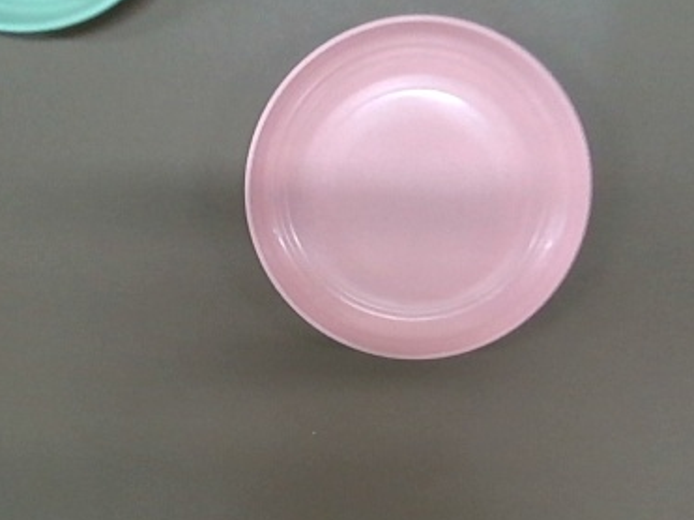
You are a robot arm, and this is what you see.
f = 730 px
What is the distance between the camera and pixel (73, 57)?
42.3 cm
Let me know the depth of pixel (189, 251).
45.0 cm
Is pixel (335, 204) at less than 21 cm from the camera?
no
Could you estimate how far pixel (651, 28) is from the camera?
40.9 cm
